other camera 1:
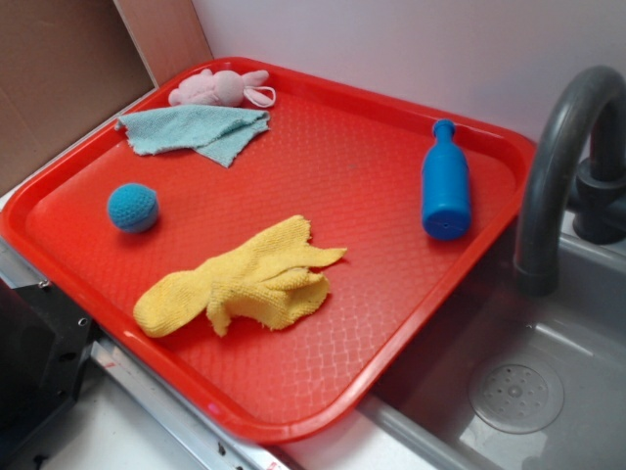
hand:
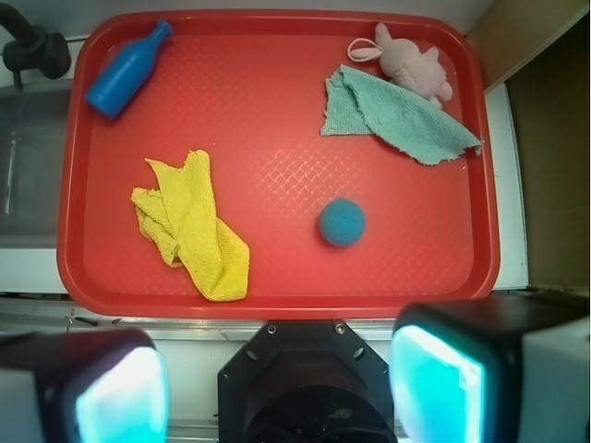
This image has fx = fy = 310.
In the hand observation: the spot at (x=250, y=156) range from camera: 29.0cm.
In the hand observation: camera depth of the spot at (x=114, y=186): 28.4cm.
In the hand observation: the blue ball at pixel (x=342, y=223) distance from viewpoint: 25.0cm.
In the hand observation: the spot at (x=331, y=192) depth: 28.9cm.
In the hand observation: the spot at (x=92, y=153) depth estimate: 28.6cm.
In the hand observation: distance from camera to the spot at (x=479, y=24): 29.4cm.
